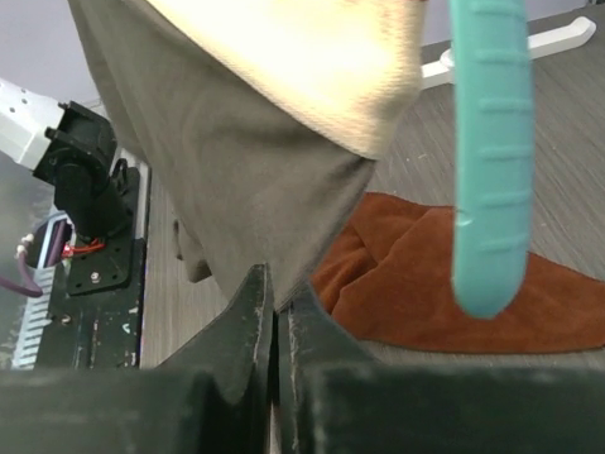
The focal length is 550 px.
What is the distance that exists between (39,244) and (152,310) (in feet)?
0.64

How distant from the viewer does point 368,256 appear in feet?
1.71

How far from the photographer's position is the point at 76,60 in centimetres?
81.5

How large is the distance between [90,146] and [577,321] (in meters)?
0.48

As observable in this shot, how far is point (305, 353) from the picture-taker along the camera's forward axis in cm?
8.5

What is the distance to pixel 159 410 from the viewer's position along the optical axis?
0.03 metres

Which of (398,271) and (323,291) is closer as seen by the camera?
(398,271)

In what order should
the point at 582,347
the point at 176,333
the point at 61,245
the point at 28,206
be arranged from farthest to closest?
the point at 28,206 > the point at 61,245 > the point at 176,333 > the point at 582,347

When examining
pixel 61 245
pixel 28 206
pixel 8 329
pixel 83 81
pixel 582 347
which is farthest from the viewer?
pixel 83 81

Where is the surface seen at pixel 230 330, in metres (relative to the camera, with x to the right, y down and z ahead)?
(-0.013, 0.018, 0.095)

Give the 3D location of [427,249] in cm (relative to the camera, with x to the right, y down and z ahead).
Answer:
(10.7, 1.9, 47.4)

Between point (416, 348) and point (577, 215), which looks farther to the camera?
point (577, 215)

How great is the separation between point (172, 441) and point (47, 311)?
0.60m

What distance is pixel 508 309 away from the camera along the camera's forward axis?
47.9cm

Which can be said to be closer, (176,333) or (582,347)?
(582,347)

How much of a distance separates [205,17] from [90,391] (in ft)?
0.31

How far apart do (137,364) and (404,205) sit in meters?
0.30

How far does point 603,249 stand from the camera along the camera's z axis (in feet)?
1.69

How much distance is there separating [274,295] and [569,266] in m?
0.47

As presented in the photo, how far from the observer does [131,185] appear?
688 millimetres

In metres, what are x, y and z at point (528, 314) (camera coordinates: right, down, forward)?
(0.193, 0.074, 0.473)

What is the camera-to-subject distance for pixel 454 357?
466 mm

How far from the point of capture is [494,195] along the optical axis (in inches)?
2.93
